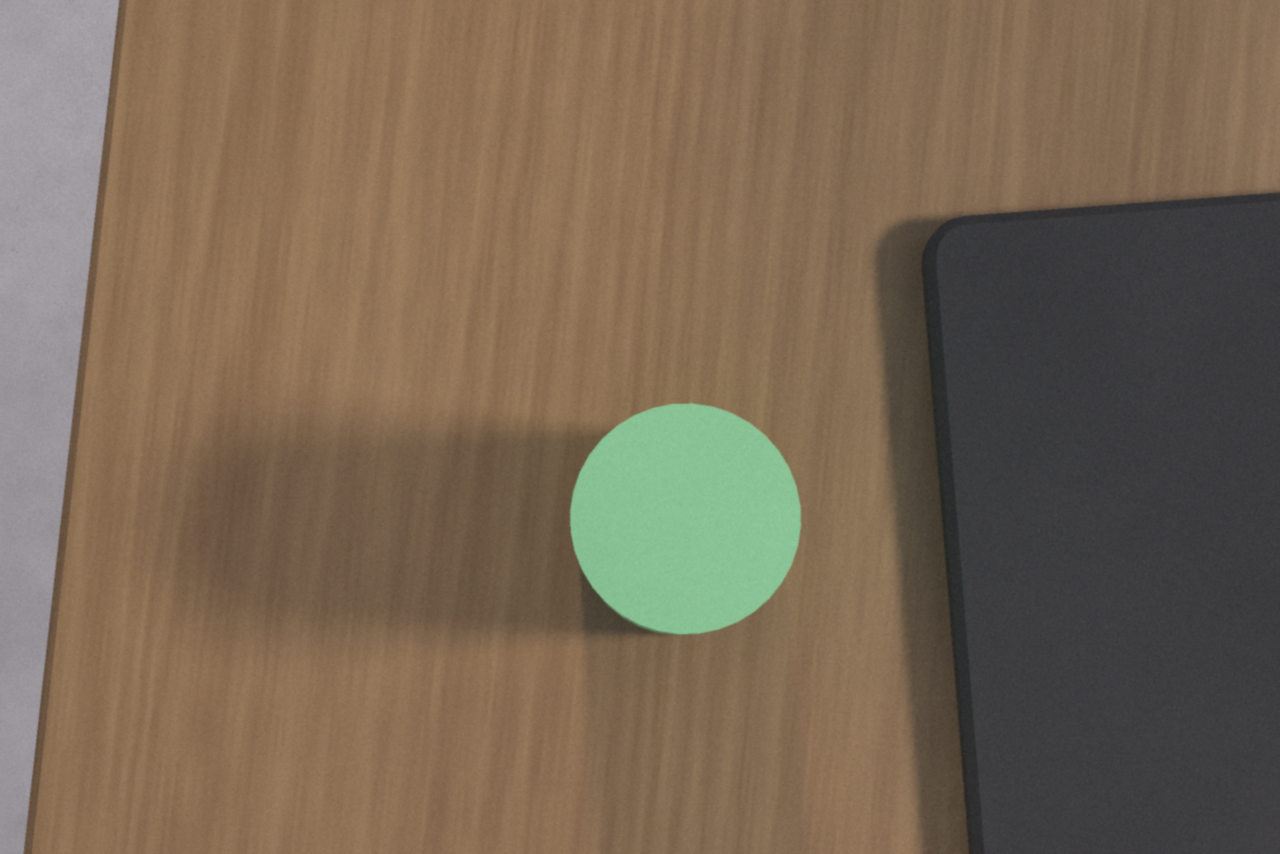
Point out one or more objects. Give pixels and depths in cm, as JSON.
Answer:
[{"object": "cylinder", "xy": [685, 519], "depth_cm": 55.5}]

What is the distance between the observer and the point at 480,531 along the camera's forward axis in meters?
0.630

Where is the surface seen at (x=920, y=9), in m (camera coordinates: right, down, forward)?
(0.056, -0.084, 0.637)

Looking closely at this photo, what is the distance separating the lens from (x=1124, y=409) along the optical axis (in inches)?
24.39

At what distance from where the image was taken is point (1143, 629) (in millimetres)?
617

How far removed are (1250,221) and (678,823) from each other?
16.3cm

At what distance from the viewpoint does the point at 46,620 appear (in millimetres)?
1322

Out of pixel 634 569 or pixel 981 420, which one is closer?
pixel 634 569

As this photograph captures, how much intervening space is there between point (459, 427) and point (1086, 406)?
12.3 cm

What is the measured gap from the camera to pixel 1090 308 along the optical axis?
2.037 feet

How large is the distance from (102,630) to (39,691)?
2.328 ft

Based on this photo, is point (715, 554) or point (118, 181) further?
point (118, 181)

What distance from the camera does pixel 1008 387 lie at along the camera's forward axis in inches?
24.40

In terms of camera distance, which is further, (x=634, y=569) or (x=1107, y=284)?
(x=1107, y=284)

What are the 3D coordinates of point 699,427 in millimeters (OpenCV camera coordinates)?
(10, 0, 556)

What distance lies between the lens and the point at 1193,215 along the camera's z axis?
62.2 centimetres

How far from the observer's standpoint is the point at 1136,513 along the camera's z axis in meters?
0.618

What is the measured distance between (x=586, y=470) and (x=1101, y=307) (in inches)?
4.83
